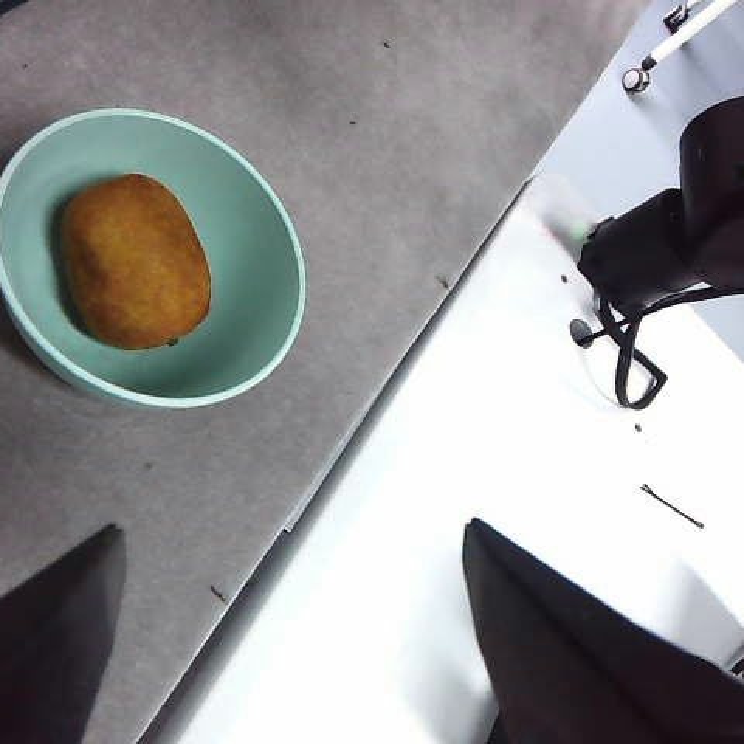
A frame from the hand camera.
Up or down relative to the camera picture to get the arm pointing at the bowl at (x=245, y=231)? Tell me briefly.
Looks like up.
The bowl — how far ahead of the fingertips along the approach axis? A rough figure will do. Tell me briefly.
0.21 m in the pointing direction.
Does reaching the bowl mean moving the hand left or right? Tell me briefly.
Left.
